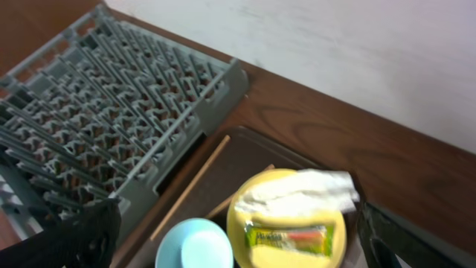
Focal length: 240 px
Prompt: Mirror this picture across its horizontal midline: is the white napkin seen at x=313, y=190 now left or right of centre?
Response: right

Prompt: Could the gripper sweep through the whole right half of the photo and hit the part of the white napkin seen at x=313, y=190?
Response: yes

